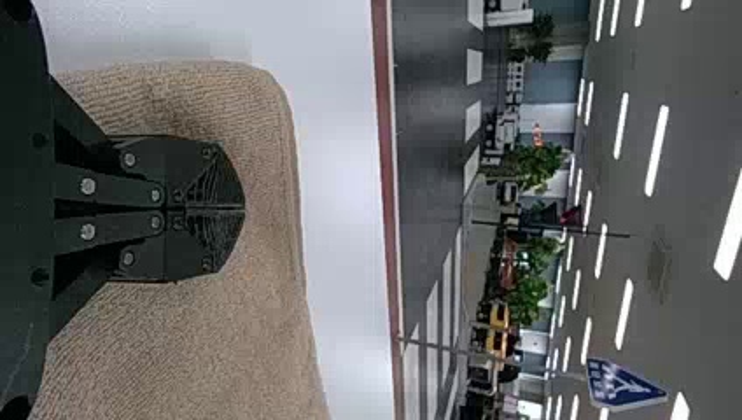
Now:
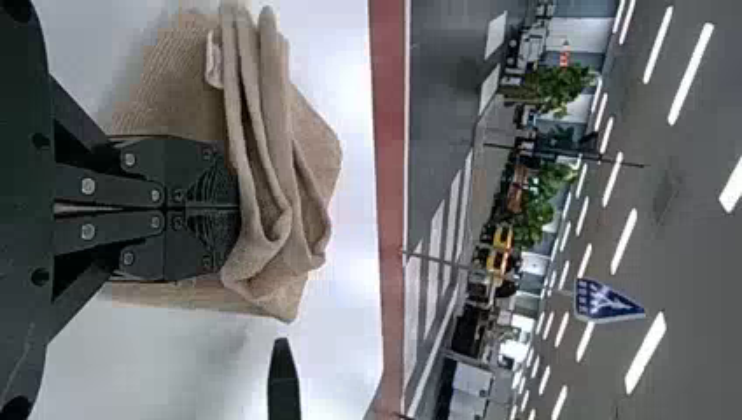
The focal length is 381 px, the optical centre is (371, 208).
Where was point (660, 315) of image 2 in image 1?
[680, 397]
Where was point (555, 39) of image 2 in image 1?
[527, 122]
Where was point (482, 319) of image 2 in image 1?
[487, 408]
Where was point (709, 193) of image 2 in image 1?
[702, 262]
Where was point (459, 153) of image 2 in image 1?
[449, 232]
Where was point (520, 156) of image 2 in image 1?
[507, 232]
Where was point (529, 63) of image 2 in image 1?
[506, 145]
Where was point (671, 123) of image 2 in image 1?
[648, 194]
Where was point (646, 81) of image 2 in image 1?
[617, 157]
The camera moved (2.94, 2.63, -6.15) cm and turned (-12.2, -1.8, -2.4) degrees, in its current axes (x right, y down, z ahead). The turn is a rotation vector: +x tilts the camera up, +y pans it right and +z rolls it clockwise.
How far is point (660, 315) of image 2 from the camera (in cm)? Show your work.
In image 1: (680, 397)
Lens distortion: small
Without the rotation = (680, 397) rotated by (12.2, 1.8, 2.4) degrees = (668, 319)
Parallax in x = 668 − 660 = 8 px, too small to triangulate
Depth ≈ 407.3 cm
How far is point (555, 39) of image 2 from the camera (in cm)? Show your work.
In image 1: (527, 122)
Lens distortion: small
Without the rotation = (527, 122) rotated by (12.2, 1.8, 2.4) degrees = (559, 37)
Parallax in x = 559 − 555 = 4 px, too small to triangulate
Depth ≈ 827.3 cm
